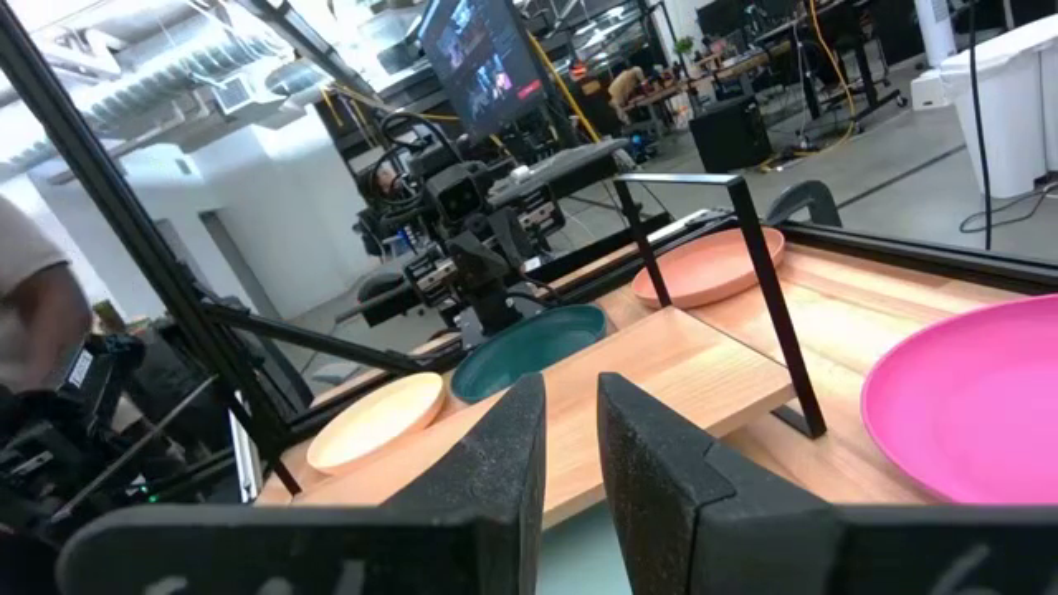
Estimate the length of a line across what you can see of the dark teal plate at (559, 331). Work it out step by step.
True size ~ 19.2 cm
Edge pixels: (451, 385), (600, 311)
Apparent size = sqrt((600 - 451)**2 + (385 - 311)**2) = 166 px
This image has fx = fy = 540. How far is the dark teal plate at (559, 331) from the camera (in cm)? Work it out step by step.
Distance = focal length * true size / apparent size = 540 * 19.2 / 166 = 62.5 cm
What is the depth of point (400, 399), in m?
0.662
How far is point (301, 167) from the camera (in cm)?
469.8
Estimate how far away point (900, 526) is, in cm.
3.5
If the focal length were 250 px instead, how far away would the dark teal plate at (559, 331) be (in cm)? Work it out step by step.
Distance = focal length * true size / apparent size = 250 * 19.2 / 166 = 28.9 cm
